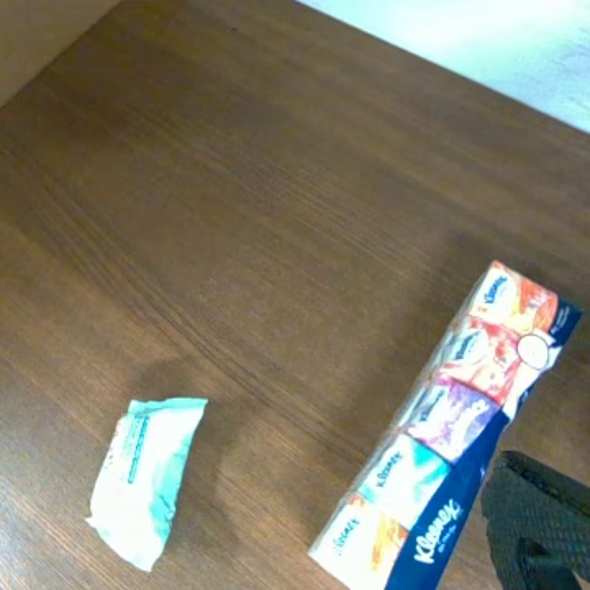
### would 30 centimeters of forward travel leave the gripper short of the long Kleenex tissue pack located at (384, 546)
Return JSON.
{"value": false}

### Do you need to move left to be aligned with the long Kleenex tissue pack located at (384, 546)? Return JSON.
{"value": false}

